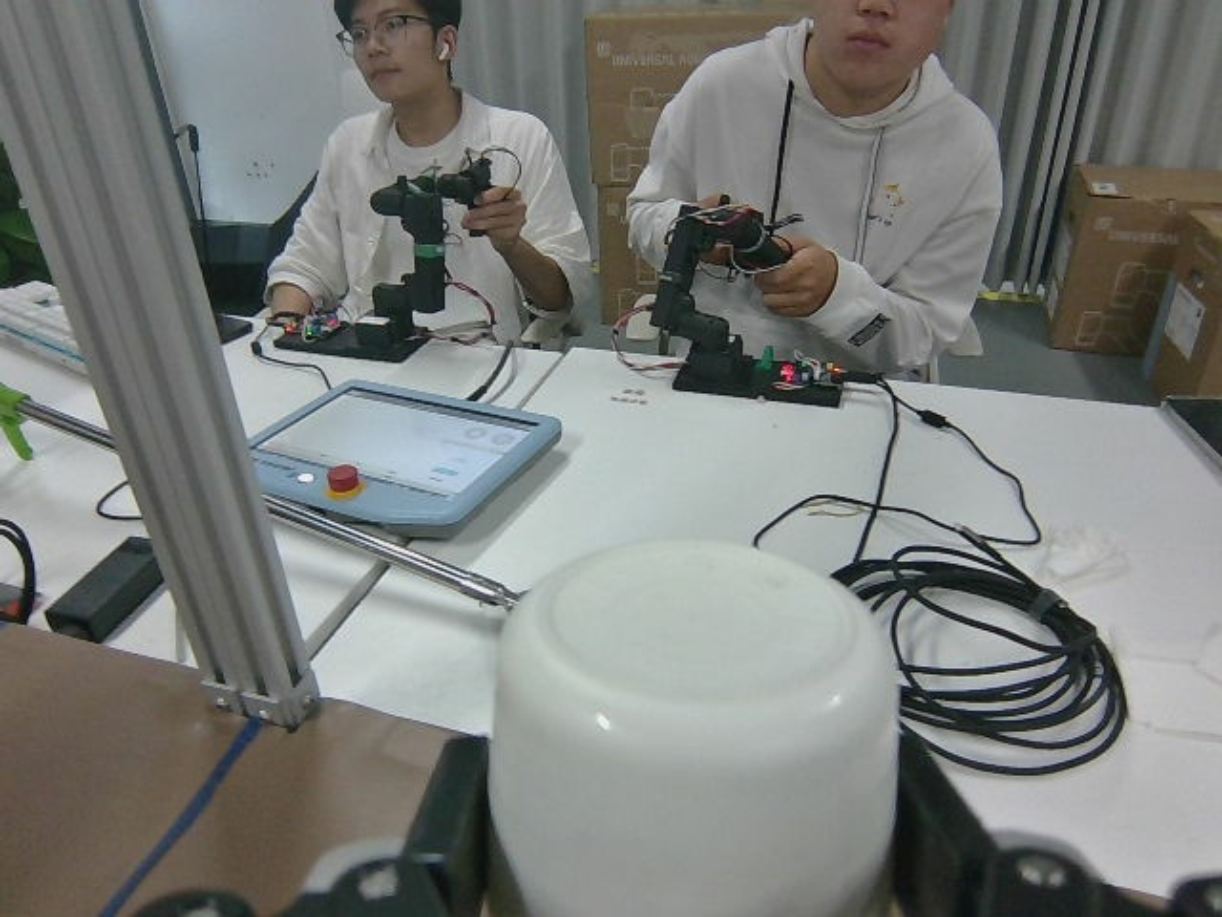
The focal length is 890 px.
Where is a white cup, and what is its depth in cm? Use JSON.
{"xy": [694, 725], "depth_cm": 10.6}
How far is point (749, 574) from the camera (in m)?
0.137
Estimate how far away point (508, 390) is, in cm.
107.9
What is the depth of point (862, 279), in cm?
122.2
